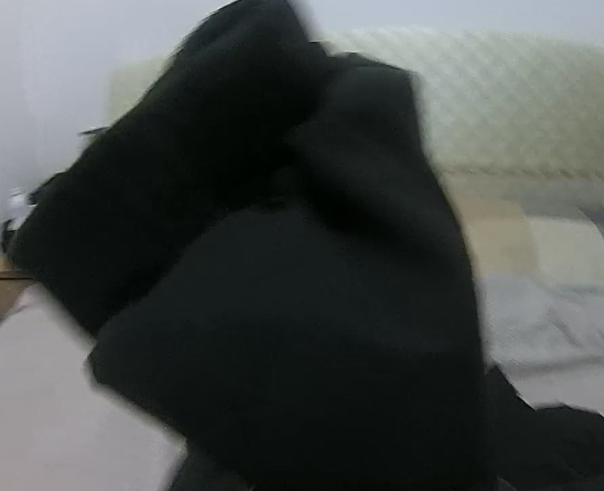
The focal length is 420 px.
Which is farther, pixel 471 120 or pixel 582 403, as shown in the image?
pixel 471 120

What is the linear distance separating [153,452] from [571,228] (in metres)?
0.939

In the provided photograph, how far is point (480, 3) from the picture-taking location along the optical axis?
90.6cm

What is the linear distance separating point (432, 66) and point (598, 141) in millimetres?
499

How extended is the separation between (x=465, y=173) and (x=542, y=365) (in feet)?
2.024

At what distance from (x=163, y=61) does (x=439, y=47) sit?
76.9 cm

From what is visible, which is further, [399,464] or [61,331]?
[61,331]

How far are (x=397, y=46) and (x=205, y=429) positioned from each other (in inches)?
41.82

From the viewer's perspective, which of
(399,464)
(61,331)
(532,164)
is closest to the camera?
(399,464)

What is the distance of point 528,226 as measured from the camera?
2.707 ft

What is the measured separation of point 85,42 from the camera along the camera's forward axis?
117.5cm

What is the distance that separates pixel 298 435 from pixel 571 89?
1.144m

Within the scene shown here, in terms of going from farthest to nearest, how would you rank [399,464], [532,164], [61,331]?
[532,164]
[61,331]
[399,464]

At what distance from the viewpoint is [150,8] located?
109.4 centimetres

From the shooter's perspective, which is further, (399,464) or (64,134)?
(64,134)

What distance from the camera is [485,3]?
90.3 cm

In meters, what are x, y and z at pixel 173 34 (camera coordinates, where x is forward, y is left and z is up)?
(1.116, 0.416, 0.643)

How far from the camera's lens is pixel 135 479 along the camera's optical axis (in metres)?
0.451

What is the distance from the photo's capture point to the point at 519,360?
1.819ft

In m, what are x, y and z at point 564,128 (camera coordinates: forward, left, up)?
(0.907, -0.672, 0.332)

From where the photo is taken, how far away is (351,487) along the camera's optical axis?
0.219ft

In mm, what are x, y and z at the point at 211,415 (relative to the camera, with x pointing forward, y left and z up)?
(70, 17, -30)

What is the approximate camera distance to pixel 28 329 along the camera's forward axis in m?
0.781
